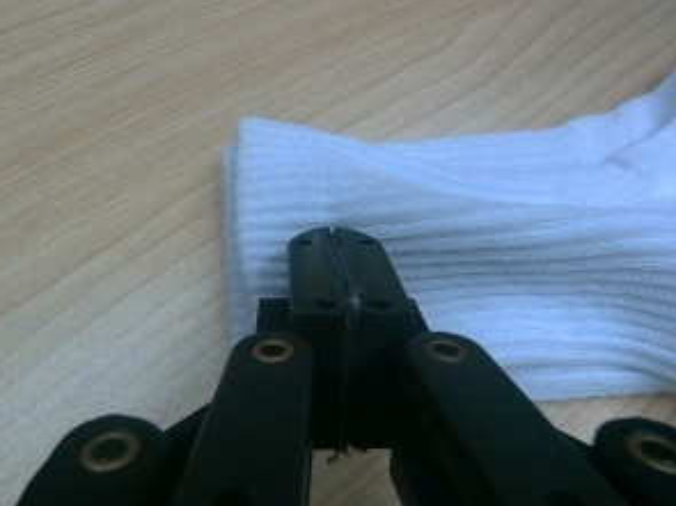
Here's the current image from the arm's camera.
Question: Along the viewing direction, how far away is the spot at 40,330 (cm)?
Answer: The spot at 40,330 sits about 11.1 centimeters away.

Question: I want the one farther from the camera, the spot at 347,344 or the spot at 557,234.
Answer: The spot at 557,234 is deeper.

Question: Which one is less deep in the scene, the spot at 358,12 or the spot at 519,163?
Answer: The closer one is the spot at 519,163.

